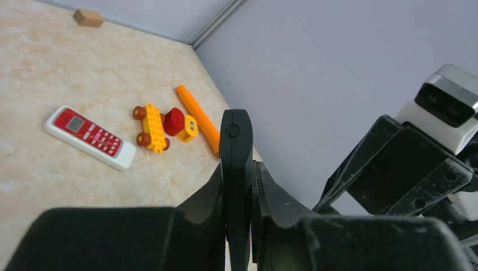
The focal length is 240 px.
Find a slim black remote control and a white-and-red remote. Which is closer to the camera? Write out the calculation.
Slim black remote control: pixel (235, 164), depth ≈ 10.2 cm
White-and-red remote: pixel (91, 138), depth ≈ 38.1 cm
Depths: 10.2 < 38.1
Closer to the camera: slim black remote control
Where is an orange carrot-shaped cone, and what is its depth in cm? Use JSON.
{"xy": [202, 117], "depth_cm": 64.4}
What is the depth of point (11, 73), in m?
0.355
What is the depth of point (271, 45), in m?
0.848
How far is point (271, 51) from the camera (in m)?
0.850
